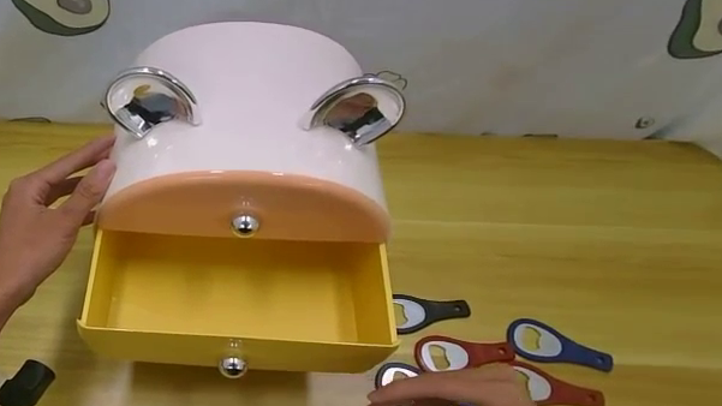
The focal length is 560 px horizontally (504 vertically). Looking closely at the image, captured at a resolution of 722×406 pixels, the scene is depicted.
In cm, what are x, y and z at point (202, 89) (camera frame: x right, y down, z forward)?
(-11.3, -9.4, 40.5)

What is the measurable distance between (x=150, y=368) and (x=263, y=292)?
154 millimetres

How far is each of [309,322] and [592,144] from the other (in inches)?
18.71

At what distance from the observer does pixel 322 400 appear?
533 millimetres

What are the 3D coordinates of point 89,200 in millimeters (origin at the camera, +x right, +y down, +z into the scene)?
(-189, -4, 368)

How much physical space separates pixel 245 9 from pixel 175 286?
0.299m

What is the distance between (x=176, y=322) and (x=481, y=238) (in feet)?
1.156

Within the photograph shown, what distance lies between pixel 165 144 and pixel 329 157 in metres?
0.116

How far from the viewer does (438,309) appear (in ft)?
1.989

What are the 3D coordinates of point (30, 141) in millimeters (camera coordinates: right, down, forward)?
(-390, -87, 609)

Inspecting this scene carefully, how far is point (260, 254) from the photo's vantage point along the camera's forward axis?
0.492m

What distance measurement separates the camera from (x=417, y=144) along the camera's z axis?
723 mm

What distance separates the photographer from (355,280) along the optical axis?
496mm

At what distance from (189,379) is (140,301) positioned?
123 mm

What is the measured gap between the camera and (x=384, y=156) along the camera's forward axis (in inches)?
27.51

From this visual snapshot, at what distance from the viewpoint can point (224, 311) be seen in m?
0.448

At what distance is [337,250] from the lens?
515mm

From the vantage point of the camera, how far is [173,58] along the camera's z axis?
425 millimetres
